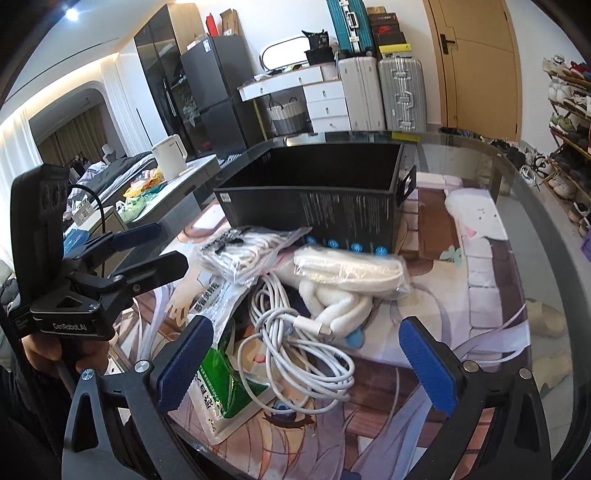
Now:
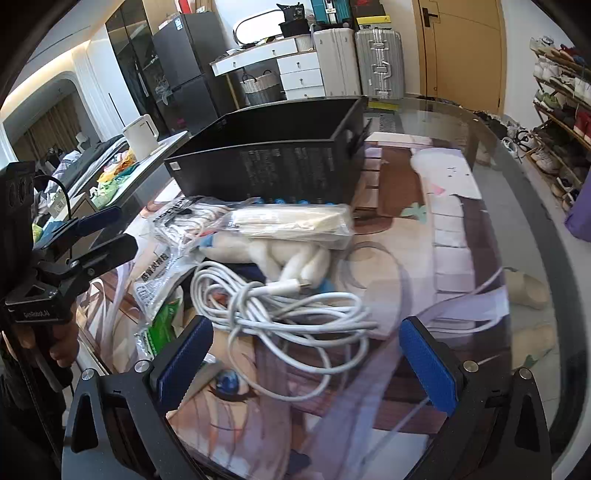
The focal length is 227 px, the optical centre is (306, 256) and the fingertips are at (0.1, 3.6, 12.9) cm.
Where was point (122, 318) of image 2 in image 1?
[162, 342]
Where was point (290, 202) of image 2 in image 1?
[344, 245]
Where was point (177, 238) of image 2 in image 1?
[230, 265]
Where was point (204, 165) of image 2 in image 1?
[255, 199]
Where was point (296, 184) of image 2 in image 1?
[351, 227]
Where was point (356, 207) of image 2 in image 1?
[400, 249]
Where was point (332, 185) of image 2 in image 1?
[384, 231]
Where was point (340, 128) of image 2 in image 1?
[394, 179]
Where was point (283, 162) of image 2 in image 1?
[342, 208]
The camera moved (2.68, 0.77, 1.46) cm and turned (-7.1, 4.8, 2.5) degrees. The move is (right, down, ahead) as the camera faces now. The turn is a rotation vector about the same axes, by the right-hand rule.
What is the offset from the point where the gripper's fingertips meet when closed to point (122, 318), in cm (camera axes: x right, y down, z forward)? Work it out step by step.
Same point in image 1: (162, 342)
Lens distortion: too large to triangulate
Depth ≈ 16.0 cm
Right of the camera ≈ -17.9 cm
Down from the camera ≈ 6.1 cm
Offset = (right, down, depth) - fingertips = (-17.9, 6.1, 16.0) - (0.1, 3.6, 12.9) = (-18.0, 2.5, 3.1) cm
If I closed now, would that point be between the fingertips? no
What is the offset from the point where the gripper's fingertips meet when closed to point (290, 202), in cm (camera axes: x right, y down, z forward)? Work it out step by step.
Same point in image 1: (344, 245)
Lens distortion: small
With the camera's turn undone = (344, 245) rotated by (7.1, -4.8, -2.5) degrees = (324, 215)
Parallax in x = 324 - 290 = 34 px
Pixels from centre = 324 - 306 = 18 px
Depth = (focal length · move right - pixels from centre · move ahead) / parallax = (227 · 2.68 - 18 · 1.46) / 34 = (608.36 - 26.28) / 34 = 582.08 / 34 = 17.1 cm
Right of the camera = (x - centre x) · depth / focal length = (290 - 306) · 17.1 / 227 = -1.2 cm
Down from the camera = (y - centre y) · depth / focal length = (202 - 256) · 17.1 / 227 = -4.1 cm
Offset = (right, down, depth) - fingertips = (-1.2, -4.1, 17.1) - (0.1, 3.6, 12.9) = (-1.3, -7.7, 4.2) cm
If I closed now, would that point be between the fingertips? no
